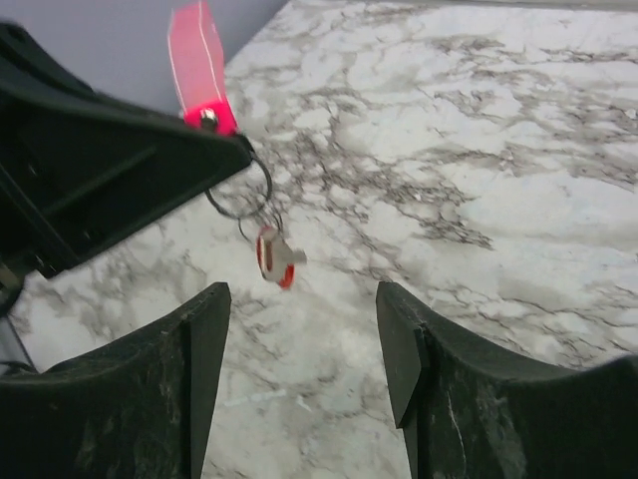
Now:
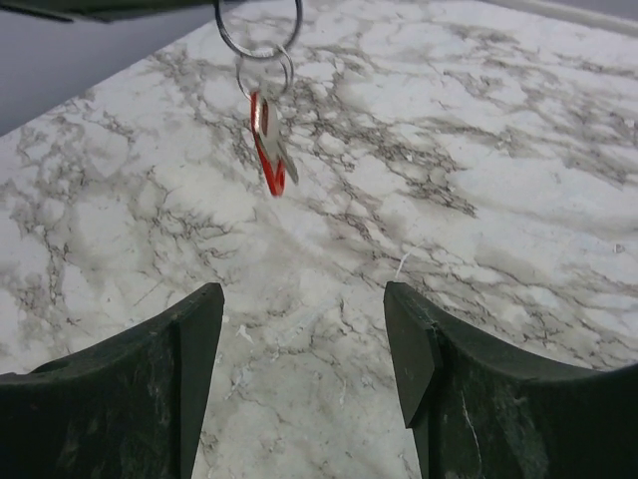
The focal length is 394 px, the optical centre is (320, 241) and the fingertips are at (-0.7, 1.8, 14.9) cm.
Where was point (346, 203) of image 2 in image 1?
[367, 256]
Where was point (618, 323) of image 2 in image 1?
out of view
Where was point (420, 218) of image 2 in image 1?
[439, 259]
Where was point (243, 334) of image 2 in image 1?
[301, 404]
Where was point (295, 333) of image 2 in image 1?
[347, 396]
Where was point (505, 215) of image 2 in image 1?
[521, 241]
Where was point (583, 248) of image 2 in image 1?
[603, 264]
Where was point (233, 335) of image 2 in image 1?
[293, 407]
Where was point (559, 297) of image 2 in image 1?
[587, 320]
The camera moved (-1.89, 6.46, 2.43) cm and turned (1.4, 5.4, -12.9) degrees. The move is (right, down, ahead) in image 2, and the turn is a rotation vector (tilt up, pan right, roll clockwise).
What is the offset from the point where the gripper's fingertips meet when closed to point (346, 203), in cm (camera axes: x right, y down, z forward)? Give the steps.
Same point in image 1: (367, 256)
Lens distortion: small
Corrected for the turn = (367, 256) rotated by (-1.4, -5.4, 12.9) degrees = (324, 271)
Disparity in y = 271 − 203 = 68 px
Pixels from centre = 271 − 241 = 30 px
Depth = (focal length × move down − pixels from centre × move ahead) ÷ disparity = (394 × 6.46 − 30 × 2.43) ÷ 68 = (2545.24 − 72.9) ÷ 68 = 2472.34 ÷ 68 = 36.4 cm
Right of the camera = (x − centre x) × depth ÷ focal length = (346 − 320) × 36.4 ÷ 394 = 2.4 cm
Down from the camera = (y − centre y) × depth ÷ focal length = (203 − 241) × 36.4 ÷ 394 = -3.5 cm
Offset = (right, down, depth) − fingertips = (2.4, -3.5, 36.4) − (-0.7, 1.8, 14.9) = (3.1, -5.3, 21.5) cm
Between the fingers? no
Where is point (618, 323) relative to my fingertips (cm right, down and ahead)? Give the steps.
Same point in image 1: out of view, so can't triangulate
Depth ≈ 25.7 cm
Right of the camera ≈ 19.7 cm
Down from the camera ≈ 5.5 cm
Offset = (right, down, depth) − fingertips = (19.7, 5.5, 25.7) − (-0.7, 1.8, 14.9) = (20.4, 3.7, 10.8) cm
Between the fingers? no
